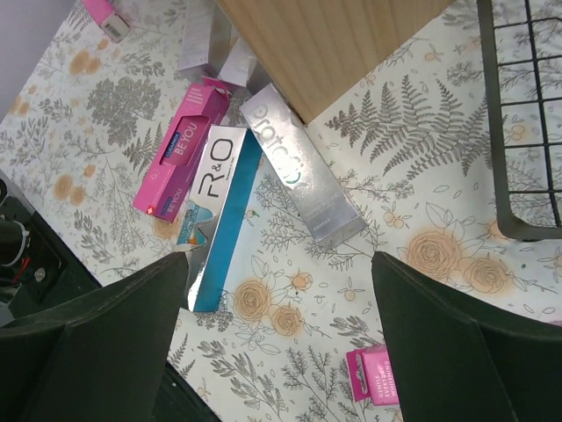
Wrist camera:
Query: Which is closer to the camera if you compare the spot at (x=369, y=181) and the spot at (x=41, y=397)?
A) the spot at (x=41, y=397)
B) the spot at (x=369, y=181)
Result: A
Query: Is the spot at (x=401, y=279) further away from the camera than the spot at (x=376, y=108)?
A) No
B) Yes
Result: A
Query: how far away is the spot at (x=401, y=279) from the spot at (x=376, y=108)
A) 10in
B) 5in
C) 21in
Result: A
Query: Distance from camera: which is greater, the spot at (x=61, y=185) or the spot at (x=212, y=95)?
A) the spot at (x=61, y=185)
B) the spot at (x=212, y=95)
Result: A
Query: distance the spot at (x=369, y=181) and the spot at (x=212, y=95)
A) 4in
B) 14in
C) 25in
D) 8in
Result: D
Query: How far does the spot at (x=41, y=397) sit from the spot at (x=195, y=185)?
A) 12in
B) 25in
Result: A
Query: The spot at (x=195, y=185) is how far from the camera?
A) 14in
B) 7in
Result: A
